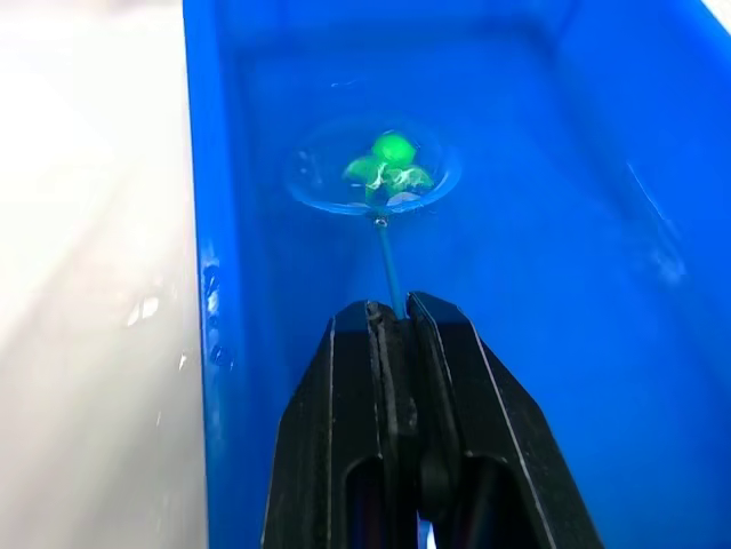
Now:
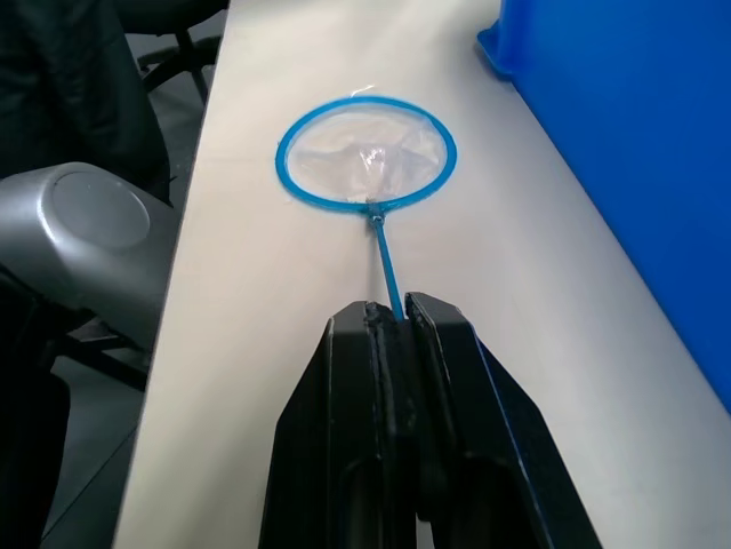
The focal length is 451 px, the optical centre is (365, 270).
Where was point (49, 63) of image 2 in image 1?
out of view
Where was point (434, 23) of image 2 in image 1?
out of view
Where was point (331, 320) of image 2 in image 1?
on the gripper
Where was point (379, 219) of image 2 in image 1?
moved
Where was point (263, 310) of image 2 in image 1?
out of view
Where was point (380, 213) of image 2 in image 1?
moved
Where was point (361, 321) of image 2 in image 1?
on the gripper
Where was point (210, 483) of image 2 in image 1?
out of view
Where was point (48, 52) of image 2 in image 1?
out of view
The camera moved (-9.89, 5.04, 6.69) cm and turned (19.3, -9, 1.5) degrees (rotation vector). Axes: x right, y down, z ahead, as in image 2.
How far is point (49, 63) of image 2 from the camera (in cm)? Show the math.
Same point in image 1: out of view, so can't triangulate
Depth by eye ≈ 55.8 cm
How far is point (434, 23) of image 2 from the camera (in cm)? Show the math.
Same point in image 1: out of view, so can't triangulate
Depth by eye ≈ 26.2 cm
